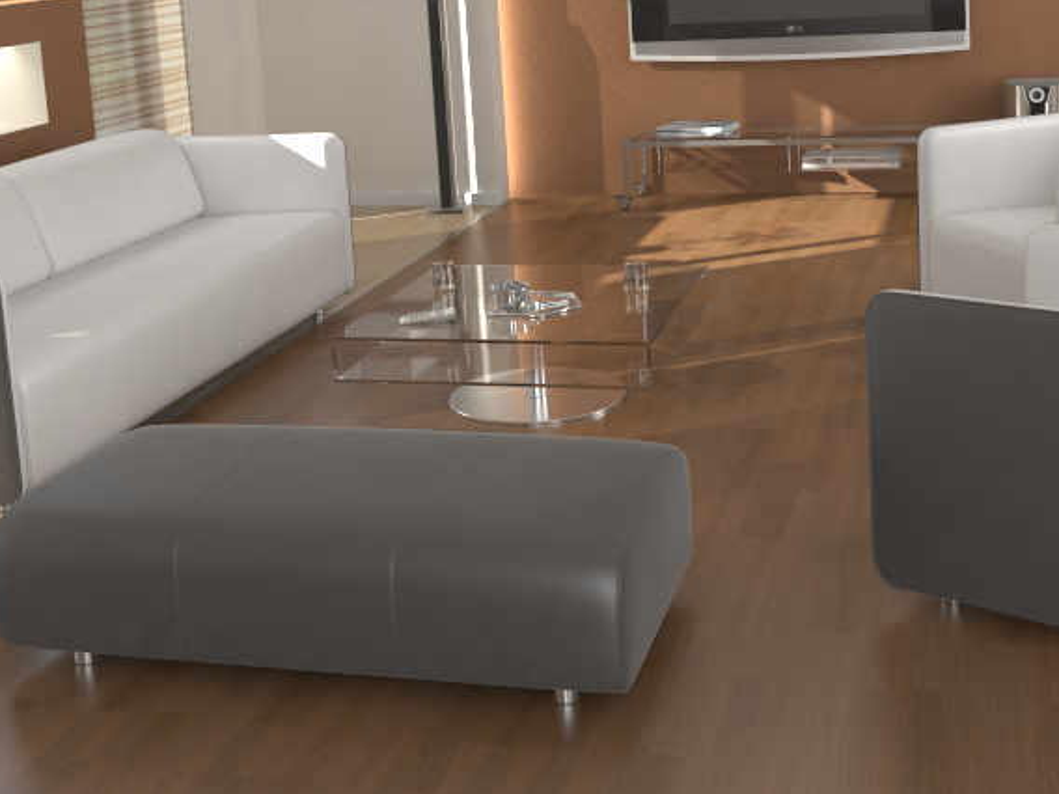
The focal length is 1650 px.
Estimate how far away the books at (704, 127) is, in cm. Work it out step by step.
Edge pixels: (657, 128), (740, 128)
Physical size ≈ 39.6 cm
Size in pixels = 740 − 657 = 83 px
Distance = focal length × physical size / size in pixels = 1650 × 39.6 / 83 = 787.2 cm
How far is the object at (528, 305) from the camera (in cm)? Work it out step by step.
Edge pixels: (485, 306), (581, 306)
Physical size ≈ 27.7 cm
Size in pixels = 581 − 485 = 96 px
Distance = focal length × physical size / size in pixels = 1650 × 27.7 / 96 = 476.1 cm
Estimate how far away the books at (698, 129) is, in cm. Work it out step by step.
Edge pixels: (657, 128), (740, 128)
Physical size ≈ 39.5 cm
Size in pixels = 740 − 657 = 83 px
Distance = focal length × physical size / size in pixels = 1650 × 39.5 / 83 = 785.2 cm
